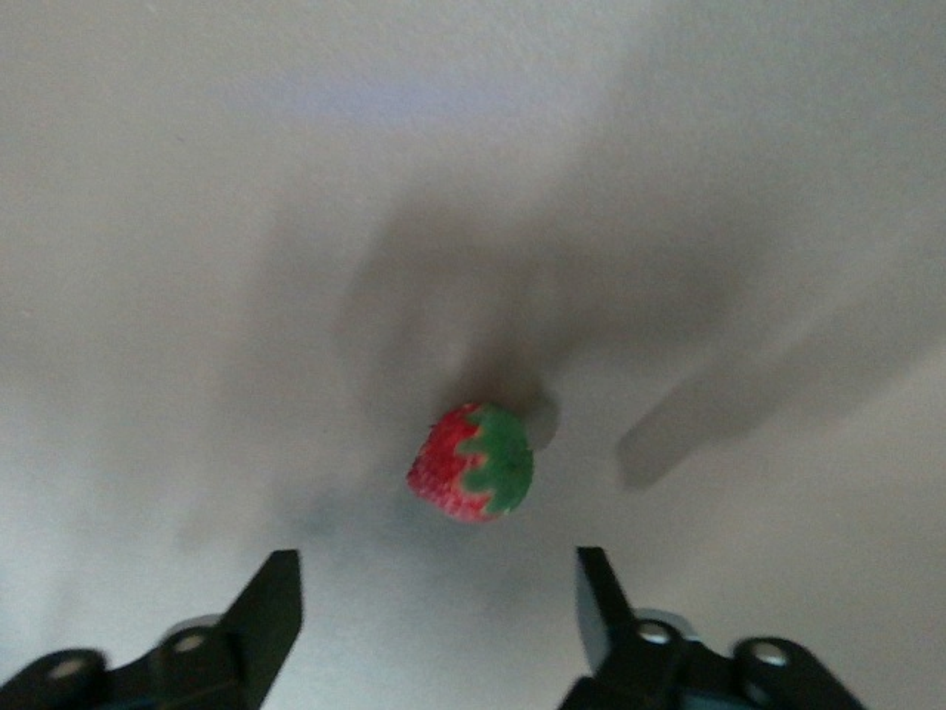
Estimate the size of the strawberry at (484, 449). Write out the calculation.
Actual size ≈ 3.0 cm
Opposite edges: (449, 515), (505, 411)
Apparent size = sqrt((505 - 449)^2 + (515 - 411)^2) = 118 px
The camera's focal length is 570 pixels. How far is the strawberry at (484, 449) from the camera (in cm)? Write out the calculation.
Distance = focal length * actual size / apparent size = 570 * 3.0 / 118 = 14.5 cm
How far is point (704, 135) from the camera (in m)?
0.123
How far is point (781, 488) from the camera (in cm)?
16.2
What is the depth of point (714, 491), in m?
0.165
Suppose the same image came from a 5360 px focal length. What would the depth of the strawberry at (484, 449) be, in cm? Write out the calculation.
Distance = focal length * actual size / apparent size = 5360 * 3.0 / 118 = 136.3 cm
